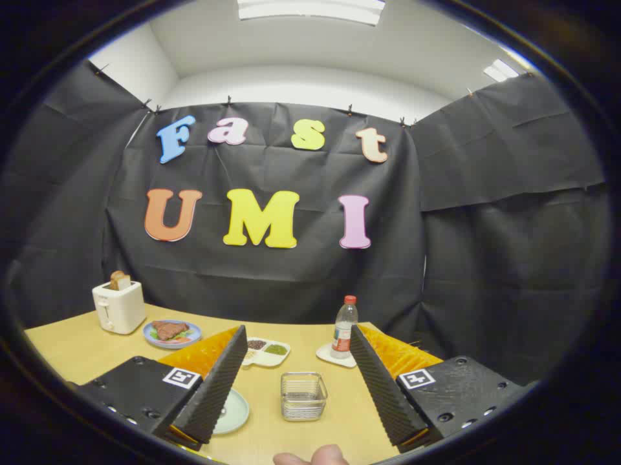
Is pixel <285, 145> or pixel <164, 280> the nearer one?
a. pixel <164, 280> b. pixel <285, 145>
a.
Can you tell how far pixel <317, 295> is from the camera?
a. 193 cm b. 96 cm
b.
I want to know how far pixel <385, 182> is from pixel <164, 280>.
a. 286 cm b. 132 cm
b.
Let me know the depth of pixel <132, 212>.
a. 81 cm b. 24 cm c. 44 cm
a.
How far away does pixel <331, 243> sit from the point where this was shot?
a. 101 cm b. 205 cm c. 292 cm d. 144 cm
a.
